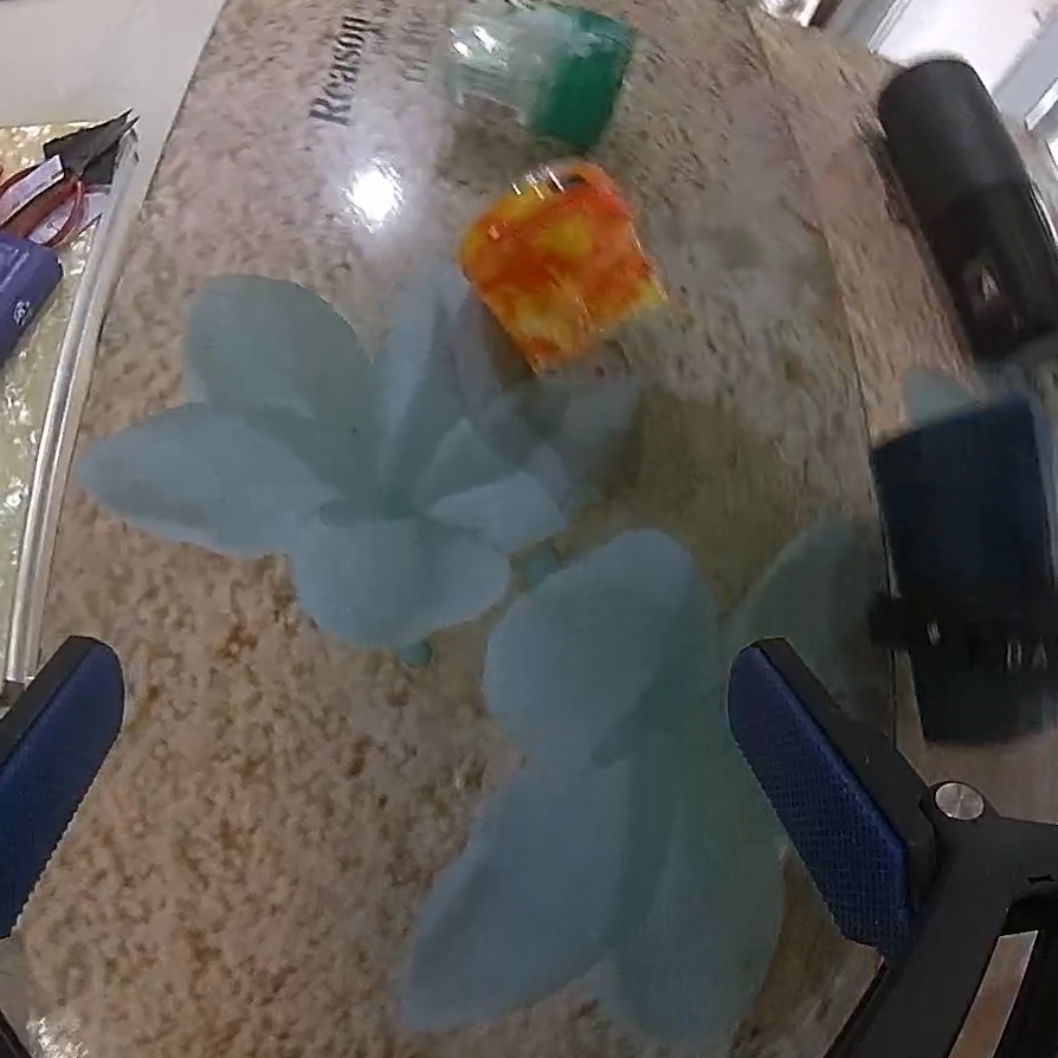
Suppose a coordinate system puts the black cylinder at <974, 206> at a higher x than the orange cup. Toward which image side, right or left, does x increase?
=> right
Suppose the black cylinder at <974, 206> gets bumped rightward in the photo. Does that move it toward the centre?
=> no
